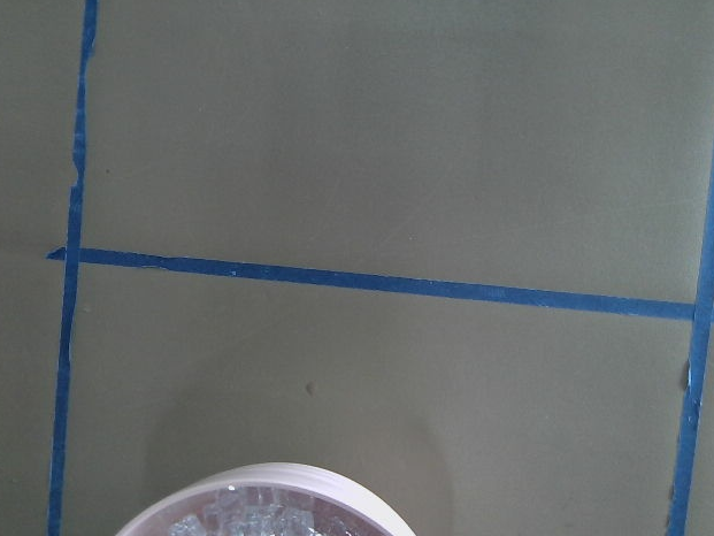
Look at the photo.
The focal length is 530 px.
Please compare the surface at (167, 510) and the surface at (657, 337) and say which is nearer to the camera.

the surface at (167, 510)

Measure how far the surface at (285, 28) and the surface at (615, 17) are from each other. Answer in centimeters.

20.1 centimetres

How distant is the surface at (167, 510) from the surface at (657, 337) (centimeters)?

29.2 centimetres

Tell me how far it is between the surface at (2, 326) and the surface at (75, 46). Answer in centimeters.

19.8 centimetres

